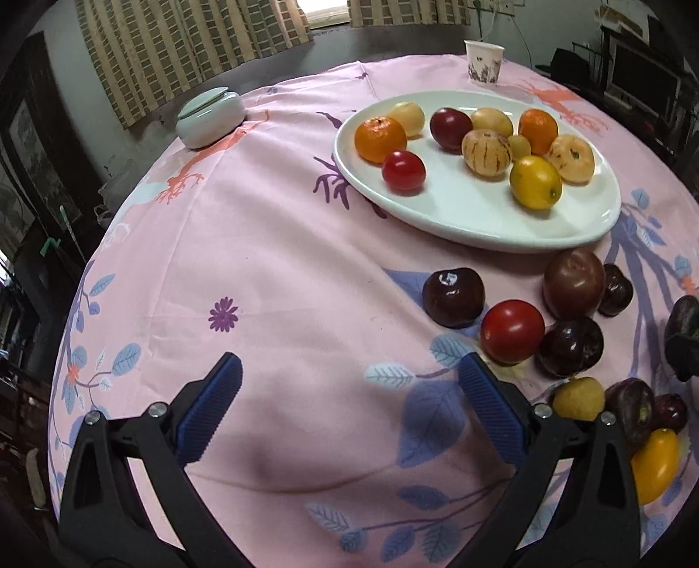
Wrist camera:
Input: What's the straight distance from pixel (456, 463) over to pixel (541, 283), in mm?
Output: Just about 112 mm.
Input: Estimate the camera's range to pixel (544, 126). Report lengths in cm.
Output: Somewhere near 16.6 cm.
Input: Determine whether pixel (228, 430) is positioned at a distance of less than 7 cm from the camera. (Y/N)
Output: N
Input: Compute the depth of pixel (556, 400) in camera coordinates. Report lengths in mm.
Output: Depth: 85 mm.
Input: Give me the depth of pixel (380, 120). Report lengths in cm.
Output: The camera is 19.5 cm from pixel (380, 120).
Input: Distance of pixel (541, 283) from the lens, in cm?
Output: Maybe 13.2 cm.
